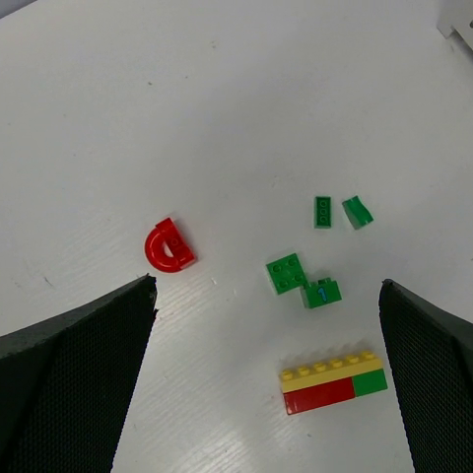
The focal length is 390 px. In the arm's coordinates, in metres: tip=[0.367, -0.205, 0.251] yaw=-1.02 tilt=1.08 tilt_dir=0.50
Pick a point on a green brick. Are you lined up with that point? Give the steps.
Green brick: pixel (367, 383)
Spot straight below the gripper: (255, 304)
Offset right in the image ≈ 0.102 m
Offset up in the image ≈ -0.072 m
Image right, in the arm's axes = (cos(yaw), sin(yaw)) = (cos(-1.02), sin(-1.02)) = (0.523, -0.852)
Image up, in the arm's axes = (-sin(yaw), cos(yaw)) = (0.852, 0.523)
Move = offset right * image right + offset up * image up = 0.102 * (0.523, -0.852) + (-0.072) * (0.852, 0.523) = (-0.008, -0.125) m
Goal = tip + move = (0.367, -0.205) + (-0.008, -0.125) = (0.359, -0.330) m
Distance to move = sqrt((-0.008)^2 + (-0.125)^2) = 0.125 m
Lined up (within 0.02 m)? 0.125 >= 0.02, so no
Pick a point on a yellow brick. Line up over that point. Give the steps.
Yellow brick: pixel (304, 376)
Spot straight below the gripper: (255, 304)
Offset right in the image ≈ 0.044 m
Offset up in the image ≈ -0.066 m
Image right, in the arm's axes = (cos(yaw), sin(yaw)) = (cos(-1.02), sin(-1.02)) = (0.523, -0.852)
Image up, in the arm's axes = (-sin(yaw), cos(yaw)) = (0.852, 0.523)
Move = offset right * image right + offset up * image up = 0.044 * (0.523, -0.852) + (-0.066) * (0.852, 0.523) = (-0.033, -0.072) m
Goal = tip + move = (0.367, -0.205) + (-0.033, -0.072) = (0.334, -0.277) m
Distance to move = sqrt((-0.033)^2 + (-0.072)^2) = 0.079 m
Lined up before the move (within 0.02 m)? 0.079 >= 0.02, so no
